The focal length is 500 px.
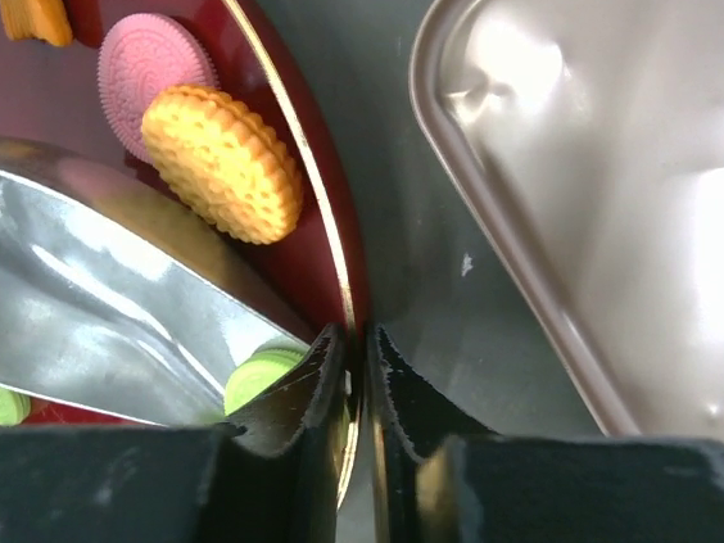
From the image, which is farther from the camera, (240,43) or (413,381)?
(240,43)

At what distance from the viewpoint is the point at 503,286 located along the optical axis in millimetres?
133

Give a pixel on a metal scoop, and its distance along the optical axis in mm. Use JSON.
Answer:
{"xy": [86, 299], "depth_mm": 166}

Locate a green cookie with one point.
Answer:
[261, 376]

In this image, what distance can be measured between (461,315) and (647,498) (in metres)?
0.111

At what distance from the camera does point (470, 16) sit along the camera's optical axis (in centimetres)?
11.3

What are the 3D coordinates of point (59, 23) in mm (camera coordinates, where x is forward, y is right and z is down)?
(156, -95, -77)

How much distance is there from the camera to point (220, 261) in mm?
141

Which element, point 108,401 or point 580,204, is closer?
point 580,204

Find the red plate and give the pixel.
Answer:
(324, 261)

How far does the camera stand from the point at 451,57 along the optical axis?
0.387ft

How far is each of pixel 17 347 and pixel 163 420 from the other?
52 millimetres

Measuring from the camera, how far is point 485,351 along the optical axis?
5.59 inches

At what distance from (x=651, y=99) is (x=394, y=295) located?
81 mm

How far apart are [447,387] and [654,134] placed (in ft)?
0.286

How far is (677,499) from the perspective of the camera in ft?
0.102

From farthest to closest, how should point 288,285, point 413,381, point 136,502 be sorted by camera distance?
point 288,285 → point 413,381 → point 136,502

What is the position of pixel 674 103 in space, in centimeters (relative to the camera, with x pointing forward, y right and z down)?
(10.2, 6.5, -3.5)

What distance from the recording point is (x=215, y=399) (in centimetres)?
17.0

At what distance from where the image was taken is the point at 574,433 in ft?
0.454
